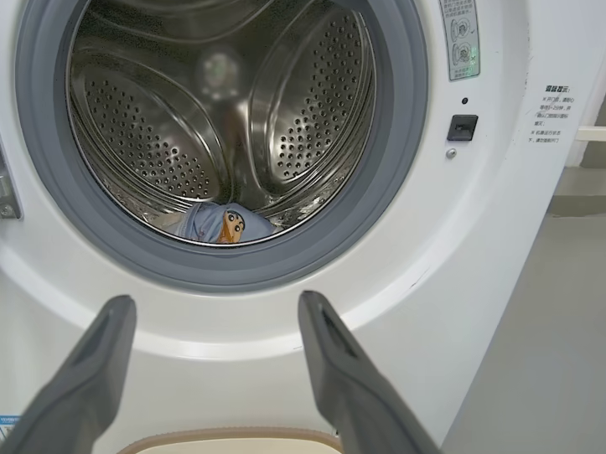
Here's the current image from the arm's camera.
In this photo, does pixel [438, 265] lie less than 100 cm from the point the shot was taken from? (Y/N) Y
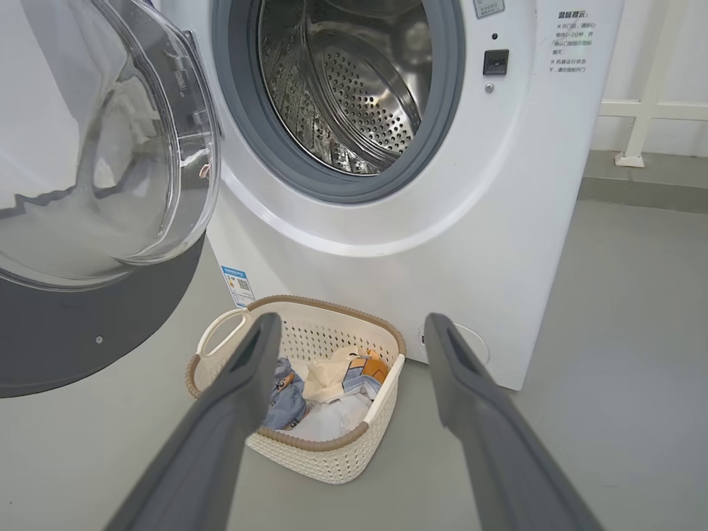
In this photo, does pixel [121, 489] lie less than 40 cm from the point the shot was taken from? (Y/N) N
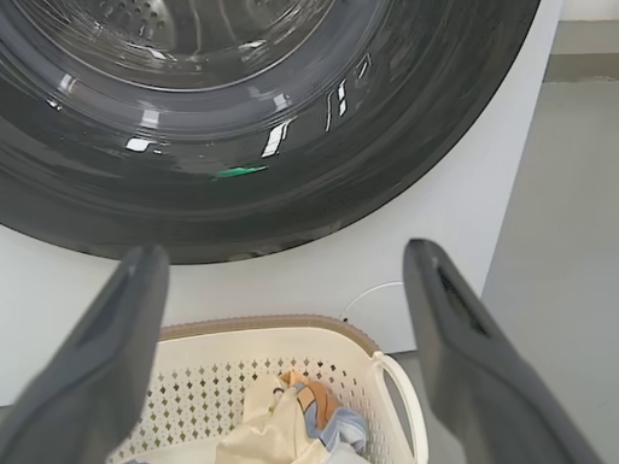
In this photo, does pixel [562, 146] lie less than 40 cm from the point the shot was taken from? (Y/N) N
